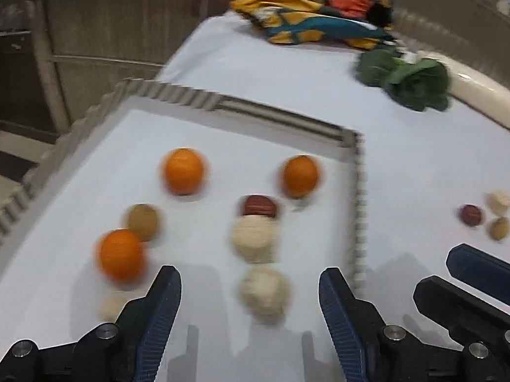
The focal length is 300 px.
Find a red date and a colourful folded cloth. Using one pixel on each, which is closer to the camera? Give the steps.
Red date: at (259, 206), depth: about 20.5 cm
Colourful folded cloth: at (313, 7), depth: about 41.9 cm
Depths: 20.5 < 41.9
Answer: red date
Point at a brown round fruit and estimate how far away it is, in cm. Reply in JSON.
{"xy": [143, 222], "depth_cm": 17.9}
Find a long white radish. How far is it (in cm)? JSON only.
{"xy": [493, 103], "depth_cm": 39.1}
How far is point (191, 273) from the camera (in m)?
0.18
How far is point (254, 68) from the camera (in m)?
0.37
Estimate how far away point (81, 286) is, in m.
0.17
